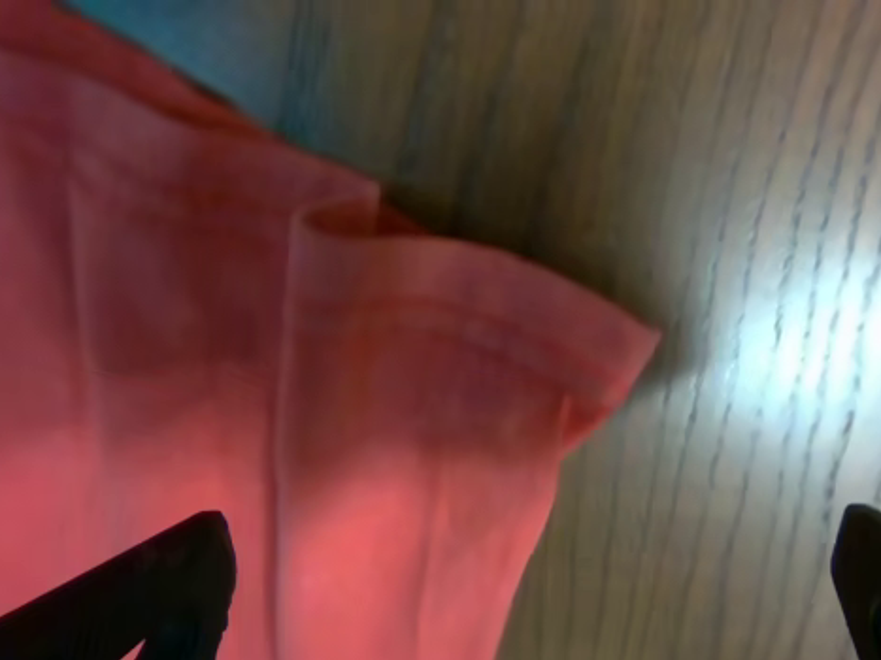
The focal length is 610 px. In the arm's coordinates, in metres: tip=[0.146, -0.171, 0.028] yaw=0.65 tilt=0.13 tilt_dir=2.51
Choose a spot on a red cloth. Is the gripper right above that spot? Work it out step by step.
Red cloth: at (217, 347)
Spot straight below the gripper: (535, 446)
Gap right in the picture: about -0.069 m
Gap up in the picture: about 0.020 m
Picture right, in the arm's axes = (cos(yaw), sin(yaw)) = (cos(0.65), sin(0.65)) = (0.796, 0.605)
Picture up, in the arm's axes = (-sin(yaw), cos(yaw)) = (-0.605, 0.796)
Move = gap right * picture right + gap up * picture up = -0.069 * (0.796, 0.605) + 0.020 * (-0.605, 0.796) = (-0.067, -0.026) m
Goal = tip + move = (0.146, -0.171) + (-0.067, -0.026) = (0.079, -0.197) m
Length of the move = sqrt((-0.067)^2 + (-0.026)^2) = 0.072 m
Lined up (within 0.02 m)? 0.072 >= 0.02, so no
